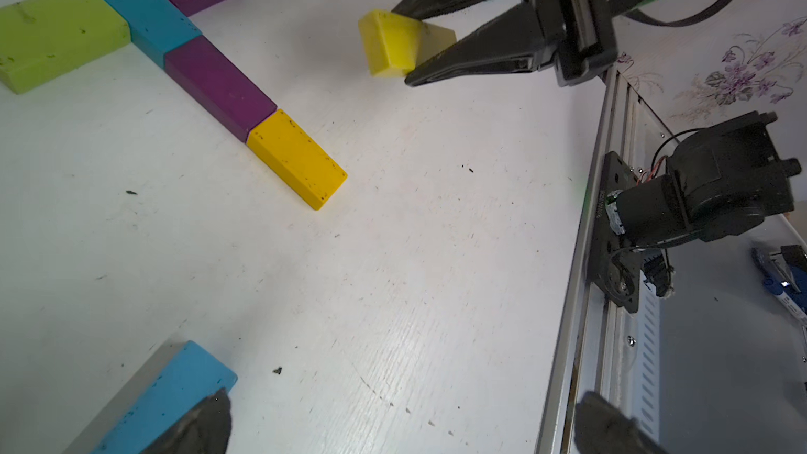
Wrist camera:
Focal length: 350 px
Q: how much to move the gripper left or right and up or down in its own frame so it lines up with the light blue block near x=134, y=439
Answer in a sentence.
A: It's 10.8 centimeters left and 5.2 centimeters down in the gripper's frame.
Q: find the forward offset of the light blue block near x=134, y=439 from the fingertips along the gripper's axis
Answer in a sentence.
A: The gripper's remaining advance to be level with the light blue block near x=134, y=439 is 2.5 centimeters.
